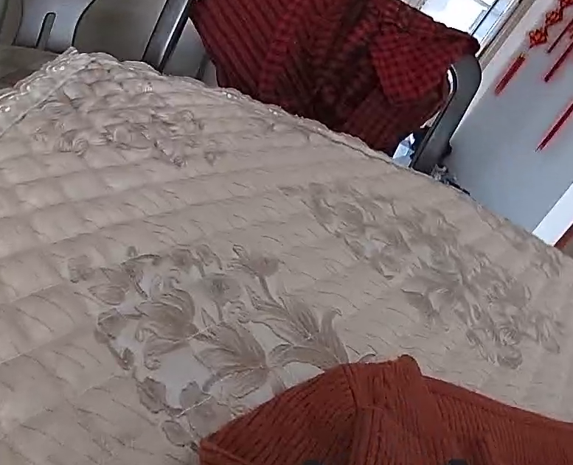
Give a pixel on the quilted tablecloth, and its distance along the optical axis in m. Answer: (93, 230), 0.228 m
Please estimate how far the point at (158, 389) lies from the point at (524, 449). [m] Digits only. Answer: 0.189
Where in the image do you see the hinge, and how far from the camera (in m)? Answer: No hinge in view.
